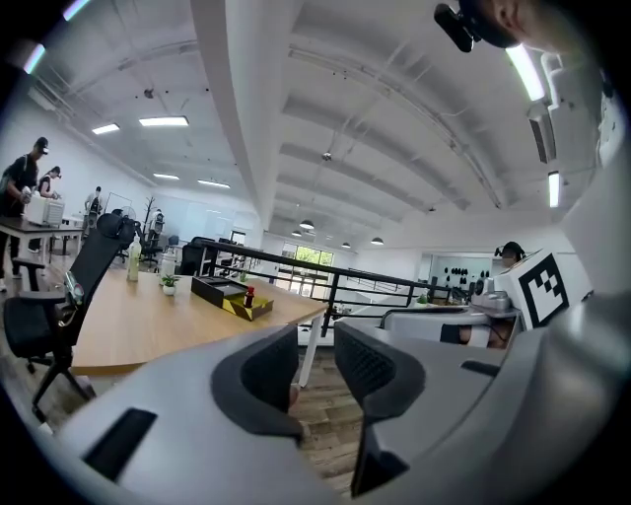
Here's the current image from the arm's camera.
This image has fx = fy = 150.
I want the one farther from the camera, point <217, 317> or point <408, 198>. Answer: point <408, 198>
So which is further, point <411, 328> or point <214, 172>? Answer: point <214, 172>
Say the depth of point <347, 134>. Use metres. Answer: 2.30 meters
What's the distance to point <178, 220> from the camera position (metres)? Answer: 3.98 meters
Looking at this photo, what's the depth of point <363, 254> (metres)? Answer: 5.80 meters
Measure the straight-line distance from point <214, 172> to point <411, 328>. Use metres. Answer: 6.14 meters
